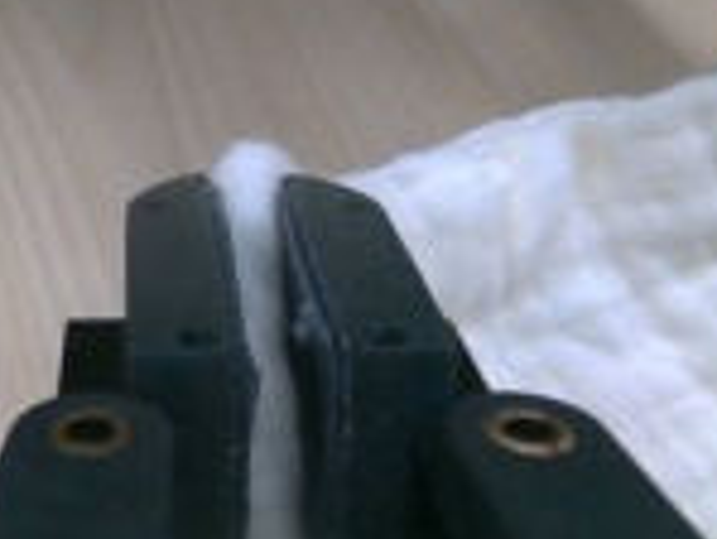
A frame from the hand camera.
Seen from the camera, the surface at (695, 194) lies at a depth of 146 millimetres.
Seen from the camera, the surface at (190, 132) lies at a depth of 186 millimetres.
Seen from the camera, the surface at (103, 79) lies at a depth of 193 millimetres.
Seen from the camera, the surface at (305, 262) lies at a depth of 90 millimetres.
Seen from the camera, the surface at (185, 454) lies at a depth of 76 millimetres.
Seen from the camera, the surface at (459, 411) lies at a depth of 75 millimetres.
